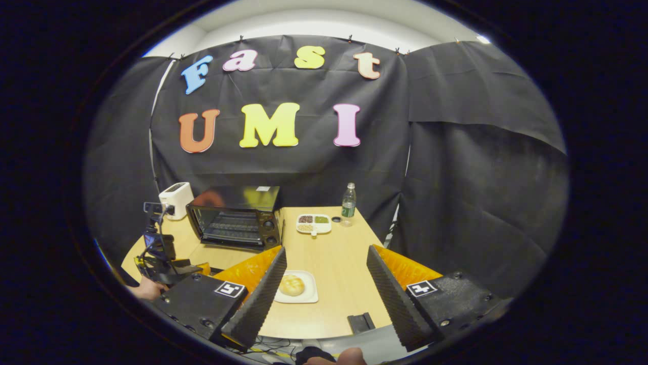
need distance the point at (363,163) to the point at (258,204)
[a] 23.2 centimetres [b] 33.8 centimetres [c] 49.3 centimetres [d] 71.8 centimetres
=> [d] 71.8 centimetres
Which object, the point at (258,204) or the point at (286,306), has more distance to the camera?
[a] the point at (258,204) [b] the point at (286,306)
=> [a] the point at (258,204)
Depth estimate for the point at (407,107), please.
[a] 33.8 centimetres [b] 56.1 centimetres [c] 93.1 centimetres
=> [c] 93.1 centimetres
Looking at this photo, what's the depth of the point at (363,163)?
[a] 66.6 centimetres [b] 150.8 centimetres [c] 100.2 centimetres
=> [c] 100.2 centimetres
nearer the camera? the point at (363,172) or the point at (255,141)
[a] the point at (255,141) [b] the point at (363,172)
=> [a] the point at (255,141)
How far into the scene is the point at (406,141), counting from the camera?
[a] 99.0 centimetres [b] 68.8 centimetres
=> [a] 99.0 centimetres
